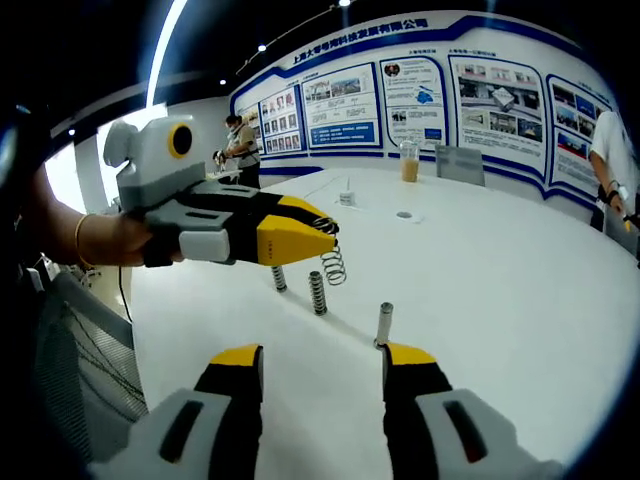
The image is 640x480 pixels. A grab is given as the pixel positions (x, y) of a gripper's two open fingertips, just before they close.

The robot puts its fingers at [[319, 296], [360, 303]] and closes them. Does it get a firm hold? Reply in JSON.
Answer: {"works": false, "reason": "finger_hits_object"}

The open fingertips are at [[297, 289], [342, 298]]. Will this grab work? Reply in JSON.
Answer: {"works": true}

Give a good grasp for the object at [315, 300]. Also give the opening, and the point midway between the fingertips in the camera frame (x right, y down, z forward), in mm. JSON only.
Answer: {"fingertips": [[305, 289], [332, 301]], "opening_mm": 40, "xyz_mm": [-7, 55, 236]}

